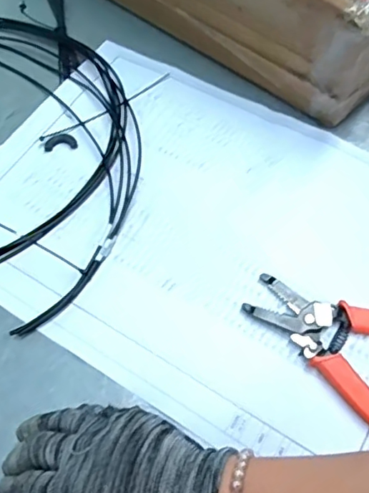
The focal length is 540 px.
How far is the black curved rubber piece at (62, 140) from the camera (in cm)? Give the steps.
Edges: (43, 144), (77, 140)
True size: about 3.2 cm
Size in the image = sqrt((77 - 43)^2 + (144 - 140)^2) = 34 px
Depth = focal length * true size / size in the image = 540 * 3.2 / 34 = 50.8 cm
